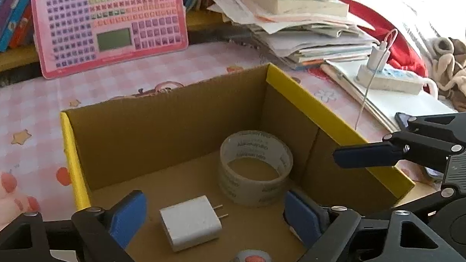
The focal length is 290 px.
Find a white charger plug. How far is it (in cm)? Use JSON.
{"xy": [191, 223], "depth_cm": 26.1}
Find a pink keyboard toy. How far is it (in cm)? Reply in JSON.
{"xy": [107, 12], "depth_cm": 51.3}
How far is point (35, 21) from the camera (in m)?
0.448
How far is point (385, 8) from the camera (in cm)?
107.3
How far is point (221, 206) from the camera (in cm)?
30.8
